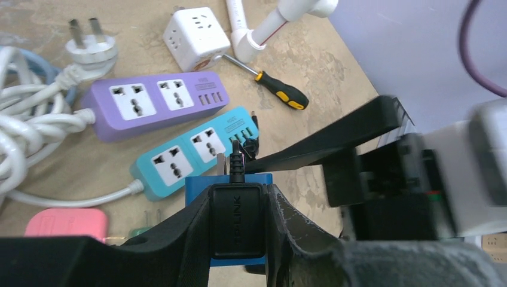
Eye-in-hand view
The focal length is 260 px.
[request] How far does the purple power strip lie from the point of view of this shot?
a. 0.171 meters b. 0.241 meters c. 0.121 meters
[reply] b.
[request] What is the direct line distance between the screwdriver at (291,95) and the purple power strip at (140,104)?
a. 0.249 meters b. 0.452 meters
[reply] a.
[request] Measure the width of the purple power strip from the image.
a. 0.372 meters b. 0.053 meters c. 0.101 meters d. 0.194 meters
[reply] b.
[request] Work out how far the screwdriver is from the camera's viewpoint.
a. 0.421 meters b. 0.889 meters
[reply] a.
